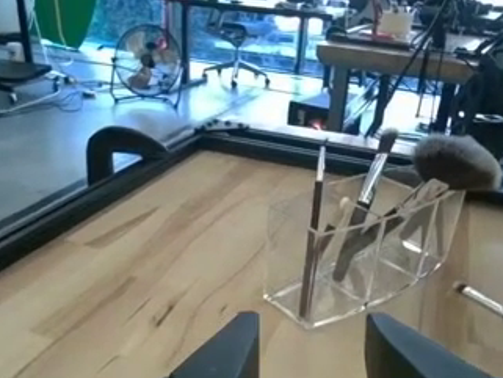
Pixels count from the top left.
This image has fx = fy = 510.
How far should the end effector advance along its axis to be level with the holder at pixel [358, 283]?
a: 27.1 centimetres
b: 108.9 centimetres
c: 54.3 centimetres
a
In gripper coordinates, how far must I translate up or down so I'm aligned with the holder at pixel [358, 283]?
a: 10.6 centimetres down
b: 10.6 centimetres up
a
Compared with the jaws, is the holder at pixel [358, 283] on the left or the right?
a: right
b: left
a
